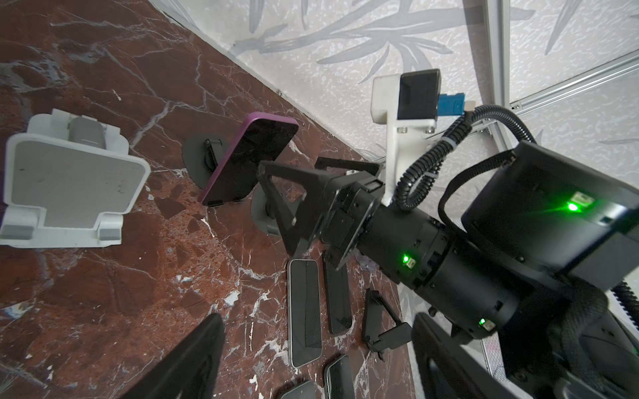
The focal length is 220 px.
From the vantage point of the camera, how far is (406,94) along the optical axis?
0.512ft

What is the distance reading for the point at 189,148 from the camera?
0.298 meters

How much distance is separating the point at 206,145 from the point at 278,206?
196 mm

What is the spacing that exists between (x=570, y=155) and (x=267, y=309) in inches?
30.65

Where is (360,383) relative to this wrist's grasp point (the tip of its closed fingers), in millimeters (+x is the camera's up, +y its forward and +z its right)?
(-294, 352, 85)

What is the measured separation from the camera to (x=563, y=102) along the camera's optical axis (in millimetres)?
577

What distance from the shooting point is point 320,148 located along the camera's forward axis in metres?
0.553

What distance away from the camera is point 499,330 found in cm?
15.7

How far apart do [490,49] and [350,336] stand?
59.8 centimetres

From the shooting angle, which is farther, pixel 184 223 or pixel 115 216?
pixel 184 223

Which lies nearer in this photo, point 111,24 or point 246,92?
point 111,24

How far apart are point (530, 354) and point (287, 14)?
48.6 centimetres

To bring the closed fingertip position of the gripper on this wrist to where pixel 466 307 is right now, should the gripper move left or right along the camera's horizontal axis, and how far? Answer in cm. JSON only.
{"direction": "right", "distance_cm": 10.0}

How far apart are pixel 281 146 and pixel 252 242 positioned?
0.147 metres

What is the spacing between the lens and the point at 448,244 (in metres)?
0.159

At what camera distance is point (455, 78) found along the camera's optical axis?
53.9 centimetres

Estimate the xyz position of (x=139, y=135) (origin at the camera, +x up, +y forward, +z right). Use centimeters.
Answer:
(6.8, 25.7, -20.5)

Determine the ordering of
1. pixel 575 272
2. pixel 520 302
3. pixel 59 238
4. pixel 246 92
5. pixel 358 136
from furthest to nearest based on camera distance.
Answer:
pixel 358 136
pixel 246 92
pixel 59 238
pixel 520 302
pixel 575 272

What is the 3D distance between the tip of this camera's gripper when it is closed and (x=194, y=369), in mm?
45

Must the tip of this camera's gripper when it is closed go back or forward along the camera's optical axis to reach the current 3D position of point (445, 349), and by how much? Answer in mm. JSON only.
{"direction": "back", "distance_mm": 22}

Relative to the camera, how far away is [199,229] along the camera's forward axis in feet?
0.925

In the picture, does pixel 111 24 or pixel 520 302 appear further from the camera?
pixel 111 24

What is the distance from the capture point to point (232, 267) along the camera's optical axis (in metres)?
0.302

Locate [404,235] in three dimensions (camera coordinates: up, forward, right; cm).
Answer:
(-2.5, 16.6, 6.3)

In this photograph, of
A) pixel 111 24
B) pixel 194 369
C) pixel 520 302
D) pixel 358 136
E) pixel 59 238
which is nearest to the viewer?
pixel 194 369

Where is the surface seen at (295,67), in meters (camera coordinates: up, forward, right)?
(0.258, 0.472, -0.049)

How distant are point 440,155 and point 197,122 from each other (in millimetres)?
313
